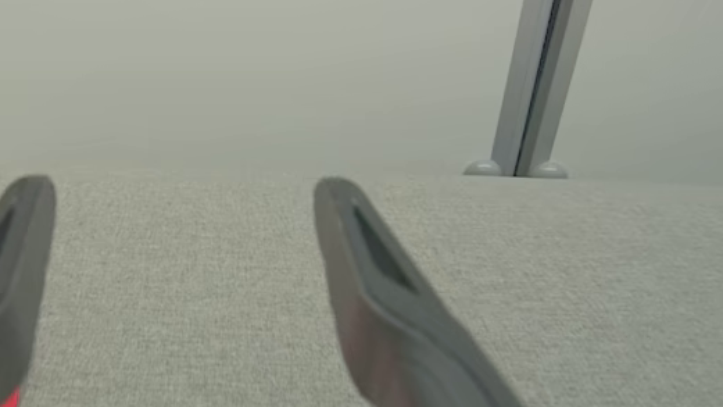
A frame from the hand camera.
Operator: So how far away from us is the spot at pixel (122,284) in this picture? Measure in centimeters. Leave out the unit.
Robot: 32.5
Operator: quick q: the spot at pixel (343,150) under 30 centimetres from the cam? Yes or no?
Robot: no
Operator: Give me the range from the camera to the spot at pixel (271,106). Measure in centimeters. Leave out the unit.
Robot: 74.7
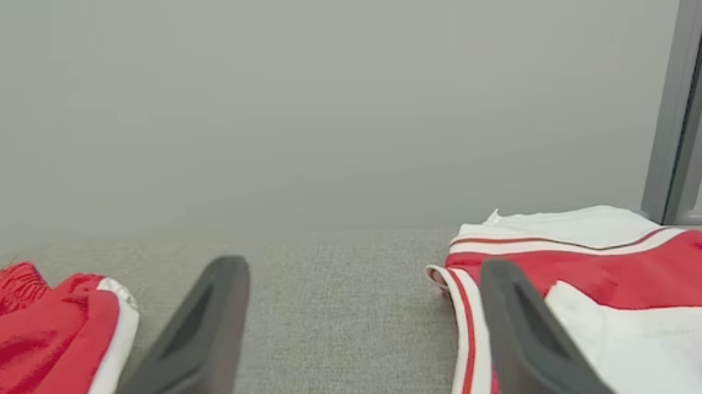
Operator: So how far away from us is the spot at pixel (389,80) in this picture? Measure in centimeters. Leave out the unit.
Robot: 68.7
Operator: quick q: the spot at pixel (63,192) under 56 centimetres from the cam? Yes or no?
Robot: no
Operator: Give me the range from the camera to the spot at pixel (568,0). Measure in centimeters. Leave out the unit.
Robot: 63.1
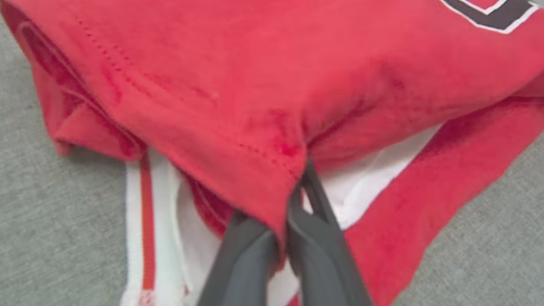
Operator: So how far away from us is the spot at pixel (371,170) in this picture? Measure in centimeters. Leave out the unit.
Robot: 14.4
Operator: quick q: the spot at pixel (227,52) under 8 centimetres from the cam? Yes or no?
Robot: no
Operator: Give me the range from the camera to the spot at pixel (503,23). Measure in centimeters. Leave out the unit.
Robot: 15.9
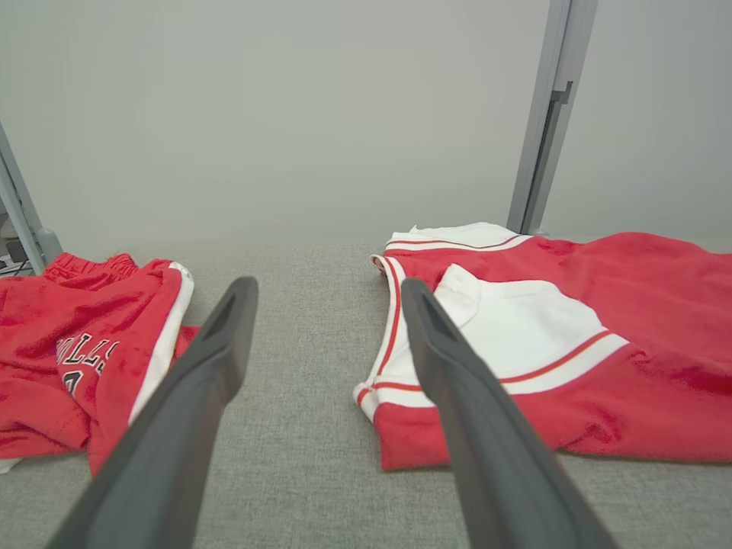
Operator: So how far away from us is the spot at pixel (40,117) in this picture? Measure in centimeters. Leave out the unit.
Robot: 63.8
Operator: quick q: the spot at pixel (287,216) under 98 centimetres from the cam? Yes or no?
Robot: yes
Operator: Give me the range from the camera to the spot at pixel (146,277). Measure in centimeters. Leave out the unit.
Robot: 27.3
